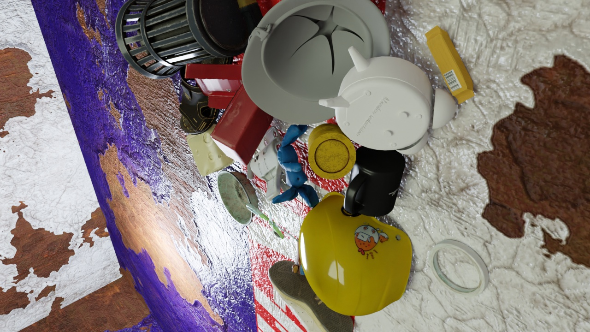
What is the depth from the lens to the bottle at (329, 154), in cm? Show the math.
Edge pixels: (330, 123), (330, 179)
Actual size across the line of sight ~ 9.1 cm
Apparent size = 179 - 123 = 56 px
Focal length ~ 420 px
Depth = focal length * actual size / apparent size = 420 * 9.1 / 56 = 68.2 cm
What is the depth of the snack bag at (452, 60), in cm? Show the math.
Edge pixels: (431, 28), (468, 99)
Actual size across the line of sight ~ 9.9 cm
Apparent size = sqrt((468 - 431)**2 + (99 - 28)**2) = 80 px
Depth = focal length * actual size / apparent size = 420 * 9.9 / 80 = 52.0 cm
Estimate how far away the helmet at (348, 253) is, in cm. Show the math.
Edge pixels: (342, 194), (342, 314)
Actual size across the line of sight ~ 22.0 cm
Apparent size = 314 - 194 = 120 px
Depth = focal length * actual size / apparent size = 420 * 22.0 / 120 = 77.0 cm
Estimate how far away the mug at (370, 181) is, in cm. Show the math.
Edge pixels: (383, 150), (367, 216)
Actual size across the line of sight ~ 10.5 cm
Apparent size = sqrt((383 - 367)**2 + (216 - 150)**2) = 68 px
Depth = focal length * actual size / apparent size = 420 * 10.5 / 68 = 64.9 cm
